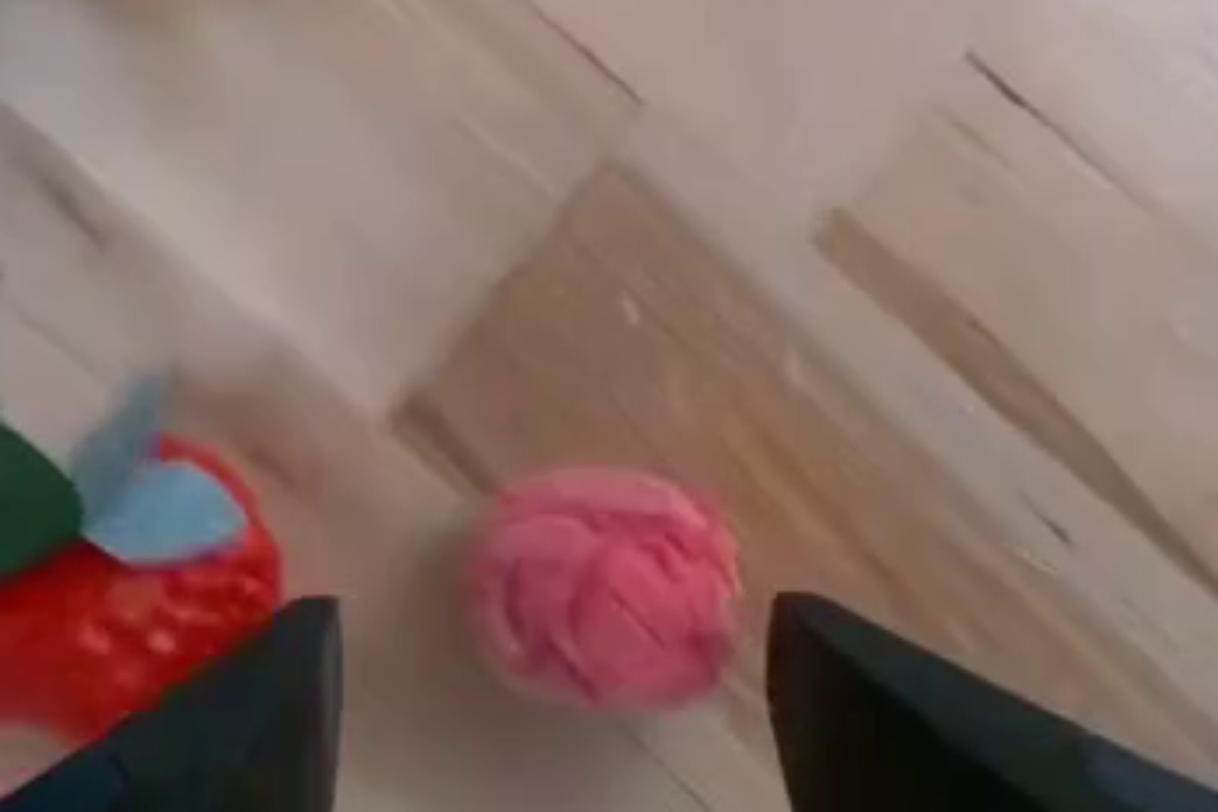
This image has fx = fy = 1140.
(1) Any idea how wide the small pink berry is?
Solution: About 2.8 centimeters.
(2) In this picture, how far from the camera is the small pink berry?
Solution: Depth: 10.8 centimeters.
